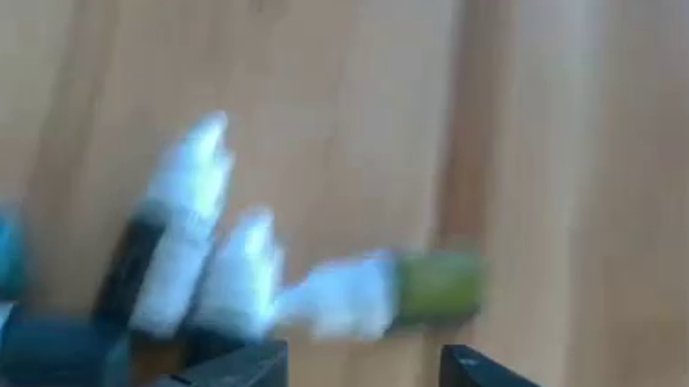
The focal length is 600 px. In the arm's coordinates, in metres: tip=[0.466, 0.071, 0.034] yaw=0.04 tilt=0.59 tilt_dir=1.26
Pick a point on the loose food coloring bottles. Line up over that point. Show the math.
Loose food coloring bottles: at (157, 284)
Where the gripper would land: (323, 372)
Gap right in the image ≈ -0.039 m
Gap up in the image ≈ 0.018 m
Image right, in the arm's axes = (cos(yaw), sin(yaw)) = (cos(0.04), sin(0.04)) = (0.999, 0.040)
Image up, in the arm's axes = (-sin(yaw), cos(yaw)) = (-0.040, 0.999)
Move = gap right × image right + gap up × image up = -0.039 × (0.999, 0.040) + 0.018 × (-0.040, 0.999) = (-0.040, 0.016) m
New position = tip + move = (0.466, 0.071) + (-0.040, 0.016) = (0.426, 0.087) m
Length of the move = √((-0.040)² + 0.016²) = 0.043 m
Lined up before the move (within 0.02 m)? 0.043 ≥ 0.02, so no
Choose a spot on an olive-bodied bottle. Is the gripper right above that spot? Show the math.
Olive-bodied bottle: at (408, 284)
Where the gripper would land: (323, 372)
Gap right in the image ≈ 0.018 m
Gap up in the image ≈ 0.020 m
Image right, in the arm's axes = (cos(yaw), sin(yaw)) = (cos(0.04), sin(0.04)) = (0.999, 0.040)
Image up, in the arm's axes = (-sin(yaw), cos(yaw)) = (-0.040, 0.999)
Move = gap right × image right + gap up × image up = 0.018 × (0.999, 0.040) + 0.020 × (-0.040, 0.999) = (0.017, 0.021) m
New position = tip + move = (0.466, 0.071) + (0.017, 0.021) = (0.483, 0.092) m
Length of the move = √(0.017² + 0.021²) = 0.027 m
Lined up (within 0.02 m)? 0.027 ≥ 0.02, so no
